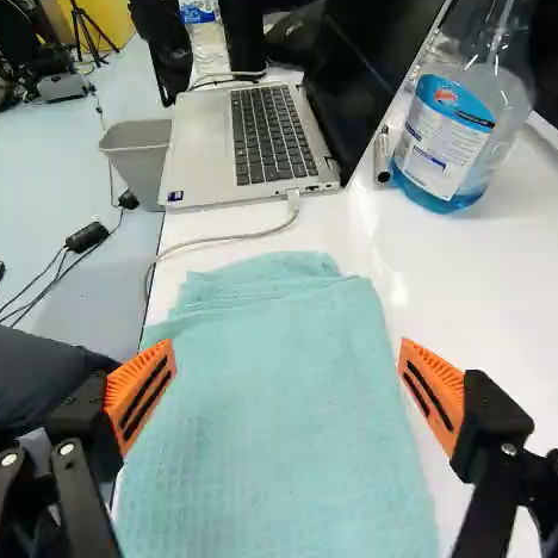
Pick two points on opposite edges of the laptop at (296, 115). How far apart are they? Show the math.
Real size ≈ 31.5 cm
Endpoints: (168, 207), (446, 9)
Size in pixels = √((446 - 168)² + (207 - 9)²) = 341 px
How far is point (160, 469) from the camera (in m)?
0.188
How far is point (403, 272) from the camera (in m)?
0.277
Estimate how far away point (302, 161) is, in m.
0.370
